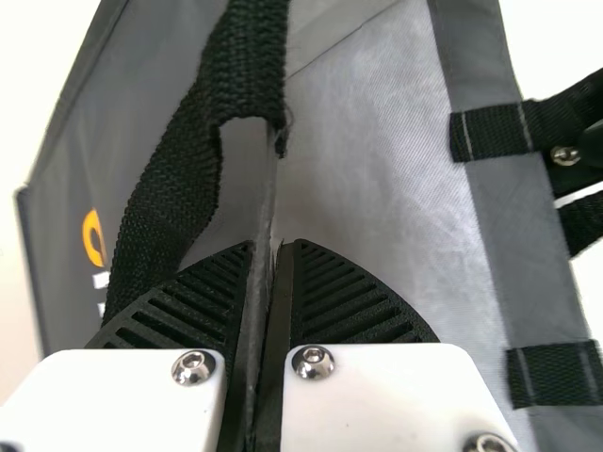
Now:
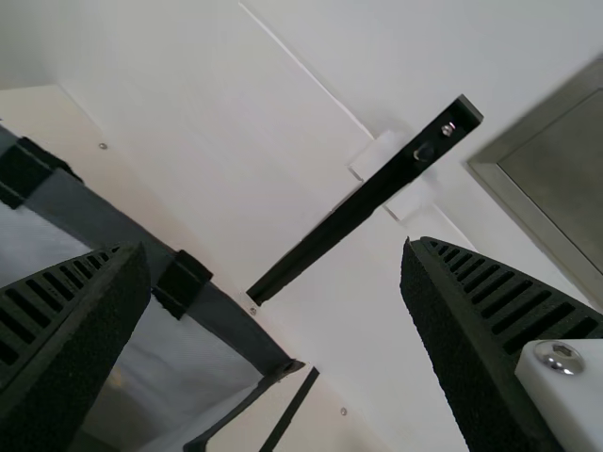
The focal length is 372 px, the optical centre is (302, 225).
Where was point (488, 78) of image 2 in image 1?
out of view
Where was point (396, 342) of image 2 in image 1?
out of view
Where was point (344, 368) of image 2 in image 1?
out of view
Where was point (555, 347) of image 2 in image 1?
on the gripper
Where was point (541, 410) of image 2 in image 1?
on the gripper
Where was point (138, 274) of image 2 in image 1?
on the gripper
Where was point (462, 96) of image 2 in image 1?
out of view
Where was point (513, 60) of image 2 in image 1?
out of view
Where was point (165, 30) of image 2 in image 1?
out of view
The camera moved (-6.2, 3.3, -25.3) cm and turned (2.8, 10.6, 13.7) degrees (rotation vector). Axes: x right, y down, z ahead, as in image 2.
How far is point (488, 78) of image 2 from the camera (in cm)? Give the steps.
In image 1: out of view, so can't triangulate
Depth ~ 53.0 cm
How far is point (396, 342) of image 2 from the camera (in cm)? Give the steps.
In image 1: out of view, so can't triangulate
Depth ~ 60.1 cm
